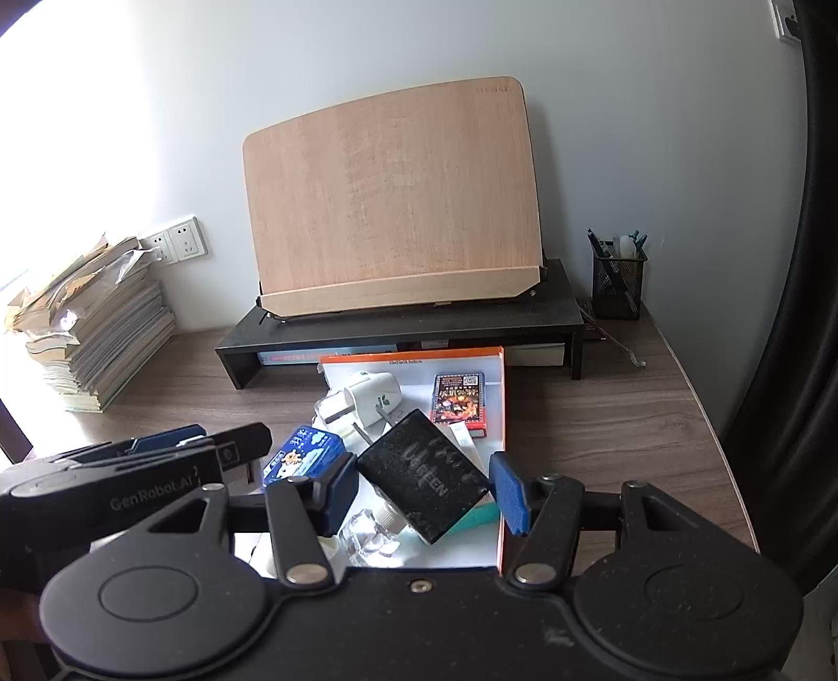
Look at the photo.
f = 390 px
How wide does the hand have to open to take the black rectangular charger at x=425, y=474 (millimeters)?
40
Is the black monitor riser at x=409, y=328 or is the black rectangular charger at x=425, y=474 the farther one from the camera?
black monitor riser
Is the tilted wooden book stand at x=393, y=199 nearer the camera than the wood-grain desk at x=603, y=419, or is it the reverse?
wood-grain desk
